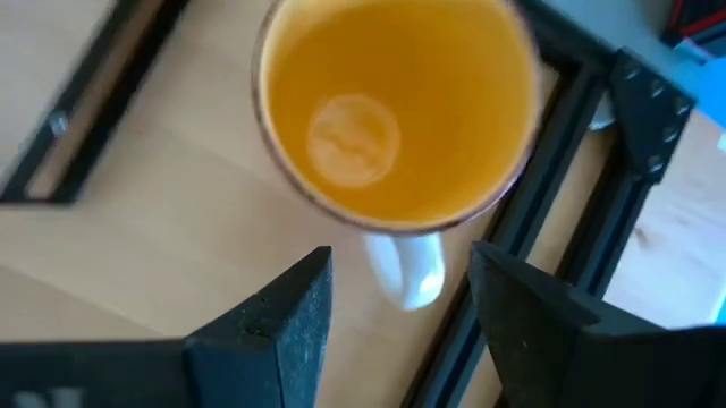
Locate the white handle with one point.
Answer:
(407, 266)

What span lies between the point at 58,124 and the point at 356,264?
0.15 meters

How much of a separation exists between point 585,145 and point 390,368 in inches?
7.09

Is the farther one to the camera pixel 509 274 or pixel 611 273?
pixel 611 273

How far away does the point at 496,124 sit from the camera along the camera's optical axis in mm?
126

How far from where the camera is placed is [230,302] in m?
0.20

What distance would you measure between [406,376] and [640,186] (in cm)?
17.9

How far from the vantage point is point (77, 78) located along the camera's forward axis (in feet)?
0.47

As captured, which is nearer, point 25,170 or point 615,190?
point 25,170

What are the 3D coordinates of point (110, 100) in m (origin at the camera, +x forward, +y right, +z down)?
(0.185, -0.127, -0.052)

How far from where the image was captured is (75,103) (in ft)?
0.48

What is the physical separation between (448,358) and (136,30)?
23.8 centimetres

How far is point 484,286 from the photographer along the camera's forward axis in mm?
93

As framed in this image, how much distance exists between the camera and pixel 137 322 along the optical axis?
186 millimetres

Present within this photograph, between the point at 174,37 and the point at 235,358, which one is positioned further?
the point at 174,37

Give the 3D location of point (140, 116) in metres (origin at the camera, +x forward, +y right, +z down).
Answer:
(0.188, -0.114, -0.045)

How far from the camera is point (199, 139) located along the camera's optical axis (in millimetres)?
193

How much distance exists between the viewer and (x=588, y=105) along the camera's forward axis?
0.697 ft
